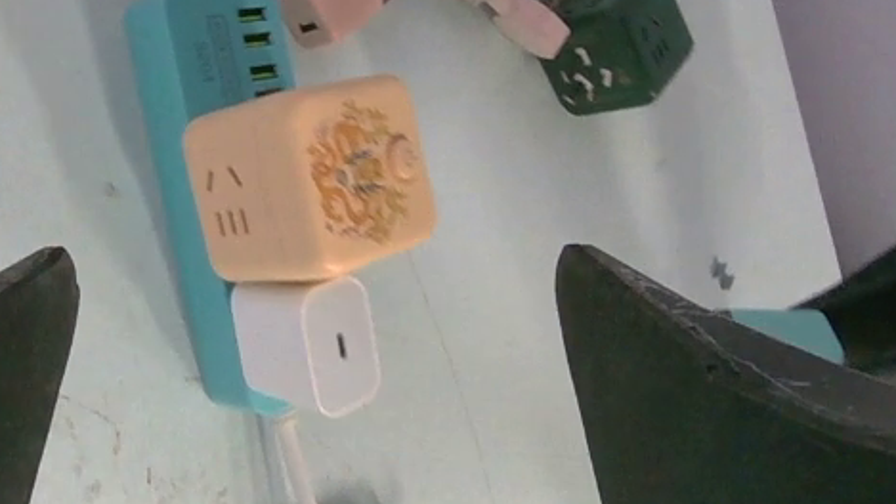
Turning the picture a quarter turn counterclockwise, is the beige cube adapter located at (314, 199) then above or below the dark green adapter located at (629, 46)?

Below.

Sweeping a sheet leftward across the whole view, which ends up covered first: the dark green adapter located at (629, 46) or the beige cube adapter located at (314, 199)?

The dark green adapter.

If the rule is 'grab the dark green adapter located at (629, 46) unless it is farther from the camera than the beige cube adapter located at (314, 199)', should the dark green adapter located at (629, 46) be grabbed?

No.

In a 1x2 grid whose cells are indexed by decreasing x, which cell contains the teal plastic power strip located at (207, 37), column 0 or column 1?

Column 1.

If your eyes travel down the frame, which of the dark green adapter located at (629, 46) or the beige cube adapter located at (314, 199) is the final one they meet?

The beige cube adapter.

